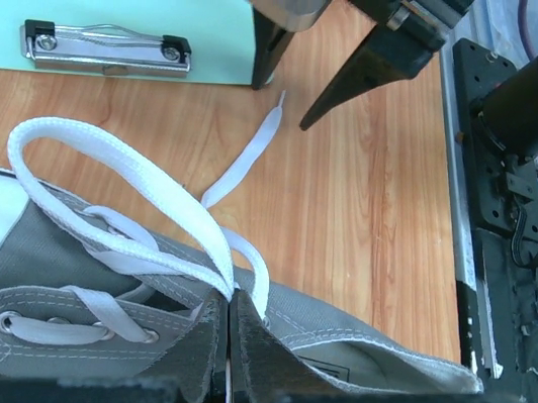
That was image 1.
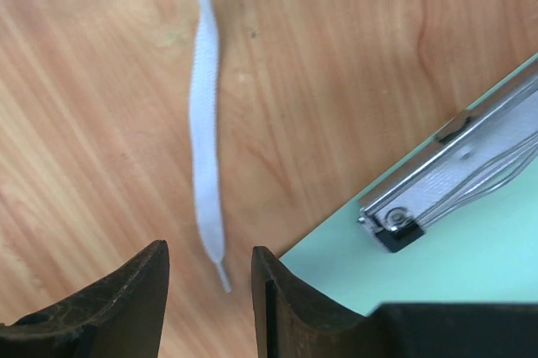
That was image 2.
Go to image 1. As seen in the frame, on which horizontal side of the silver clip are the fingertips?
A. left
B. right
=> B. right
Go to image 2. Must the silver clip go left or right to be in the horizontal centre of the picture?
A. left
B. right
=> A. left
